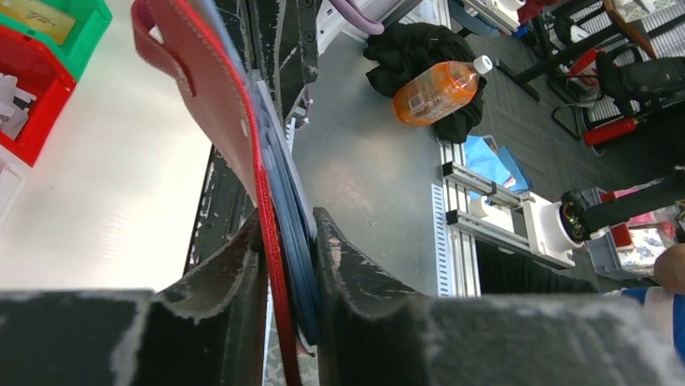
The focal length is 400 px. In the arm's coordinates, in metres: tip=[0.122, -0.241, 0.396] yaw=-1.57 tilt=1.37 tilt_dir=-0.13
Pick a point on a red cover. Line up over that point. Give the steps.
Red cover: pixel (188, 56)
Going straight down, the gripper lands at: (119, 310)
Error right in the image ≈ -0.047 m (measured parallel to the ground, though from here the point appears right of the landing spot)
Error up in the image ≈ 0.042 m
Image right, in the arm's axes = (cos(yaw), sin(yaw)) = (cos(-1.57), sin(-1.57)) = (0.001, -1.000)
Image up, in the arm's axes = (-sin(yaw), cos(yaw)) = (1.000, 0.001)
Move = error right * image right + error up * image up = -0.047 * (0.001, -1.000) + 0.042 * (1.000, 0.001) = (0.042, 0.047) m
New position = tip + move = (0.122, -0.241) + (0.042, 0.047) = (0.164, -0.194) m
Distance to move = sqrt(0.042^2 + 0.047^2) = 0.063 m
Lined up to begin with (within 0.02 m)? 0.063 >= 0.02, so no
